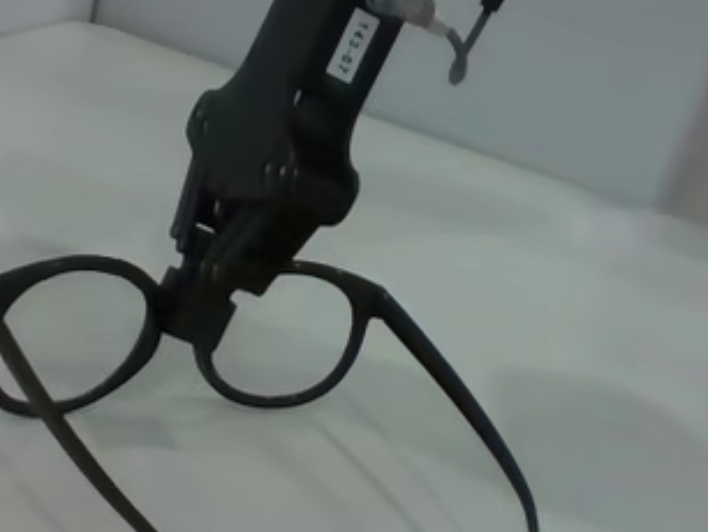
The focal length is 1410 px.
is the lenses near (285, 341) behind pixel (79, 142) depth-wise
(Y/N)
N.
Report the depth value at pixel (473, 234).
Roughly 74.2 centimetres.
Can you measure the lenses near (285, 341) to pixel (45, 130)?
Roughly 22.9 centimetres.
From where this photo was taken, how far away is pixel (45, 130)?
Roughly 71.1 centimetres.
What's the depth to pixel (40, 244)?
Roughly 57.5 centimetres.
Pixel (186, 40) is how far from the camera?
Roughly 93.0 centimetres.
